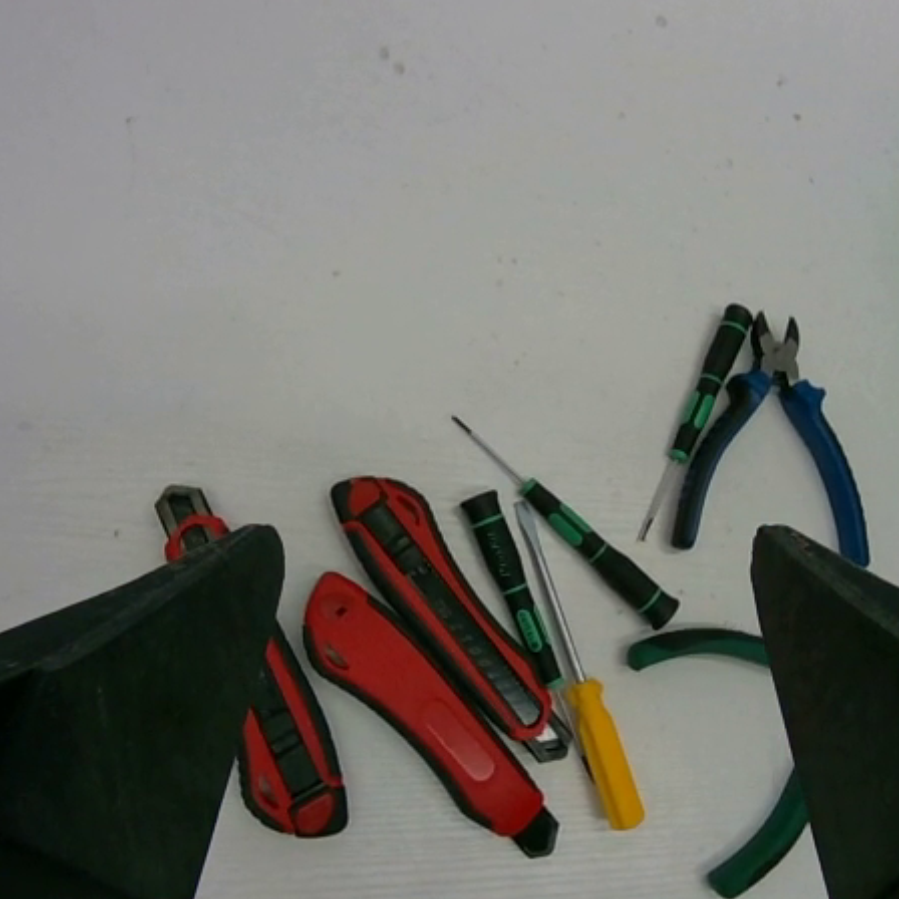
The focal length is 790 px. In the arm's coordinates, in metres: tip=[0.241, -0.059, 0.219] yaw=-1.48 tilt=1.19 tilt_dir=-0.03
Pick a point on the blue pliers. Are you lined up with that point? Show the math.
Blue pliers: at (773, 354)
Where the gripper would land if lowered vertically: (391, 620)
Gap right in the picture ≈ 0.202 m
Gap up in the picture ≈ 0.150 m
Picture right, in the arm's axes = (cos(yaw), sin(yaw)) = (cos(-1.48), sin(-1.48)) = (0.091, -0.996)
Picture up, in the arm's axes = (-sin(yaw), cos(yaw)) = (0.996, 0.091)
Move = gap right · picture right + gap up · picture up = 0.202 · (0.091, -0.996) + 0.150 · (0.996, 0.091) = (0.168, -0.188) m
Goal = tip + move = (0.241, -0.059) + (0.168, -0.188) = (0.409, -0.247) m
Length of the move = √(0.168² + (-0.188)²) = 0.252 m
Lined up (within 0.02 m)? 0.252 ≥ 0.02, so no
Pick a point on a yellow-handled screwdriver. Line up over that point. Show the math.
Yellow-handled screwdriver: at (601, 739)
Where the gripper would land if lowered vertically: (391, 620)
Gap right in the picture ≈ 0.098 m
Gap up in the picture ≈ -0.051 m
Picture right, in the arm's axes = (cos(yaw), sin(yaw)) = (cos(-1.48), sin(-1.48)) = (0.091, -0.996)
Picture up, in the arm's axes = (-sin(yaw), cos(yaw)) = (0.996, 0.091)
Move = gap right · picture right + gap up · picture up = 0.098 · (0.091, -0.996) + (-0.051) · (0.996, 0.091) = (-0.042, -0.102) m
Goal = tip + move = (0.241, -0.059) + (-0.042, -0.102) = (0.199, -0.161) m
Length of the move = √((-0.042)² + (-0.102)²) = 0.110 m
Lined up before the move (within 0.02 m)? 0.110 ≥ 0.02, so no
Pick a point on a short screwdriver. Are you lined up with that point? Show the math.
Short screwdriver: at (623, 574)
Where the gripper would land if lowered vertically: (391, 620)
Gap right in the picture ≈ 0.111 m
Gap up in the picture ≈ 0.025 m
Picture right, in the arm's axes = (cos(yaw), sin(yaw)) = (cos(-1.48), sin(-1.48)) = (0.091, -0.996)
Picture up, in the arm's axes = (-sin(yaw), cos(yaw)) = (0.996, 0.091)
Move = gap right · picture right + gap up · picture up = 0.111 · (0.091, -0.996) + 0.025 · (0.996, 0.091) = (0.035, -0.108) m
Goal = tip + move = (0.241, -0.059) + (0.035, -0.108) = (0.276, -0.167) m
Length of the move = √(0.035² + (-0.108)²) = 0.114 m
Lined up (within 0.02 m)? 0.114 ≥ 0.02, so no
